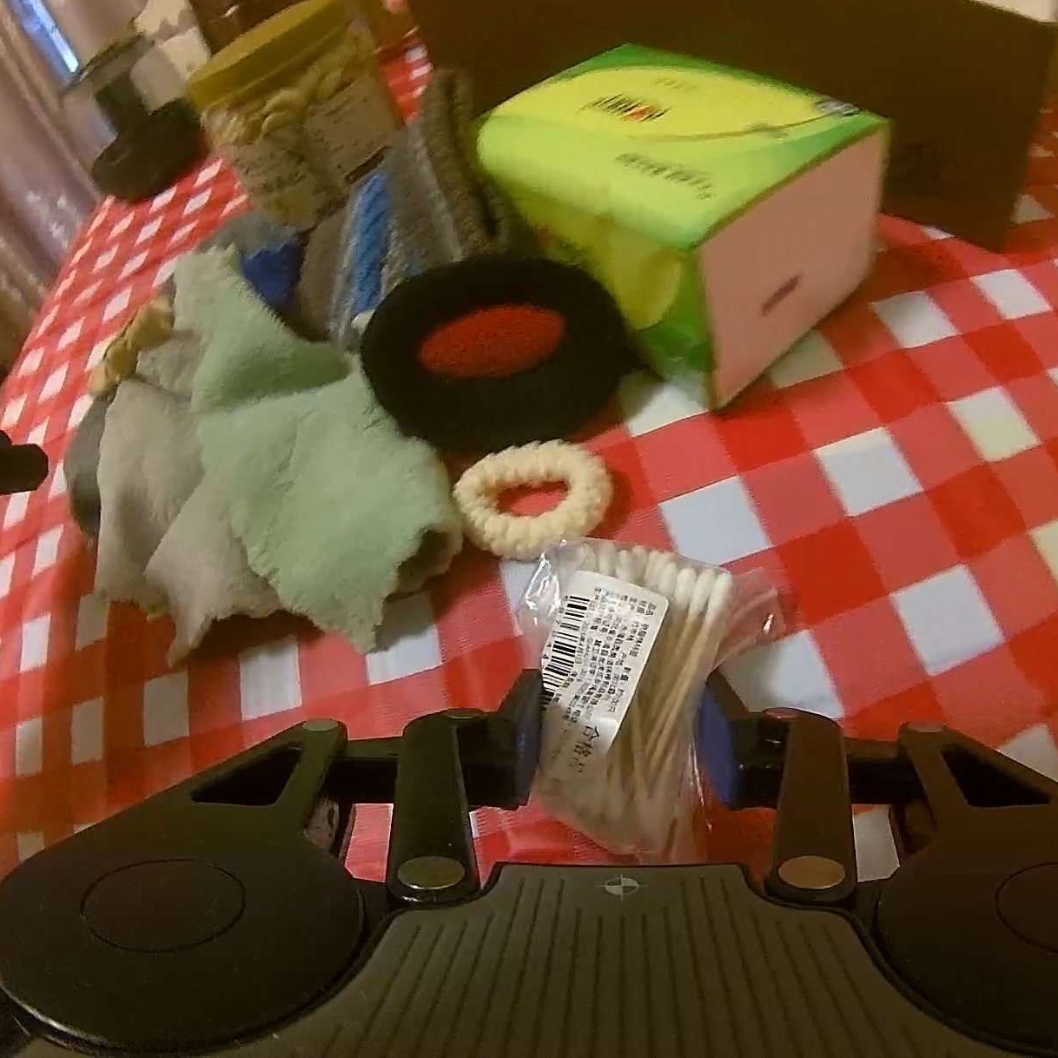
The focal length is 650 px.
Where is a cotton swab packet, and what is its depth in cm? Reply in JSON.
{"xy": [629, 628], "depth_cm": 14.3}
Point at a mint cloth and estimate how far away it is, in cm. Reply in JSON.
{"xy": [344, 514], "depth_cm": 19.3}
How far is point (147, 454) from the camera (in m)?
0.225
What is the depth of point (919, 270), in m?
0.243
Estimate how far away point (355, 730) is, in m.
0.191
